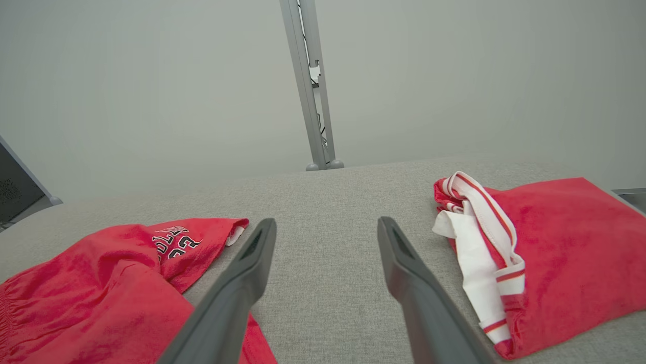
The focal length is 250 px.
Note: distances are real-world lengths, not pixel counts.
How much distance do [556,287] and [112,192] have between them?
1.11 m

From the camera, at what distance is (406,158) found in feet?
2.37

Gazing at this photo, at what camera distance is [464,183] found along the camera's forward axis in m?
0.27

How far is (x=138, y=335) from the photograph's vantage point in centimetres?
18.0

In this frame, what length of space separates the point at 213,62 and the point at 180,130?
0.22 m

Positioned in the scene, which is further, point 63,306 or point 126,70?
point 126,70

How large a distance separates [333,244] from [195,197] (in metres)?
0.28

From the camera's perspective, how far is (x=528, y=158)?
403 mm

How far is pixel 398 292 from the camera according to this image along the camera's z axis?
85 mm

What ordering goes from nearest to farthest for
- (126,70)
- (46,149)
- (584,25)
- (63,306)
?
(63,306) → (584,25) → (126,70) → (46,149)

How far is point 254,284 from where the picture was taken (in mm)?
82

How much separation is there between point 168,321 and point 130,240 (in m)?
0.15

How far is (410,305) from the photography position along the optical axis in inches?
3.00

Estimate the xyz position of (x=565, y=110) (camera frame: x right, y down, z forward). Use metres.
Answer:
(0.601, -0.178, 0.598)

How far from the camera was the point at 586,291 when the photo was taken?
7.12 inches

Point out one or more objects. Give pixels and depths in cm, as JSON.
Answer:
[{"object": "folded red garment", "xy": [558, 244], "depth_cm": 21.3}]

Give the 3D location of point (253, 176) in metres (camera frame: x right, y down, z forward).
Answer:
(-0.216, -0.018, 0.778)

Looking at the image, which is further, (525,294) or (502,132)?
(502,132)
